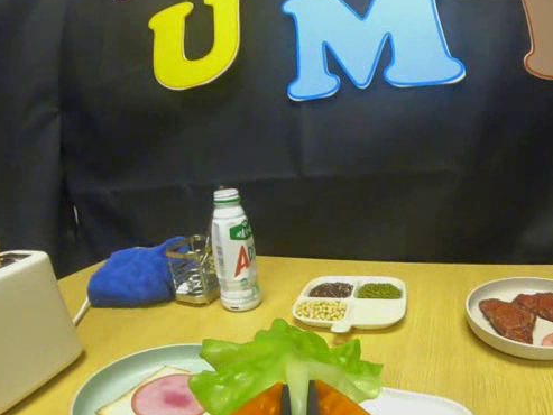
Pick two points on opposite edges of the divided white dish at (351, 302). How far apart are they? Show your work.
Actual span ≈ 16.8 cm
Edges: (294, 303), (407, 303)
Apparent span = 407 - 294 = 113 px
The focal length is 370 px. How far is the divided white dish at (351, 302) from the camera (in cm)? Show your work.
Depth = focal length · actual span / apparent span = 370 · 16.8 / 113 = 55.0 cm
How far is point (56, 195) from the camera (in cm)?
106.4
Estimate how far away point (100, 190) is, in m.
1.01
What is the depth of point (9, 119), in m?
0.84
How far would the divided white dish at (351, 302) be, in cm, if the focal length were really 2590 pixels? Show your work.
Depth = focal length · actual span / apparent span = 2590 · 16.8 / 113 = 385.1 cm
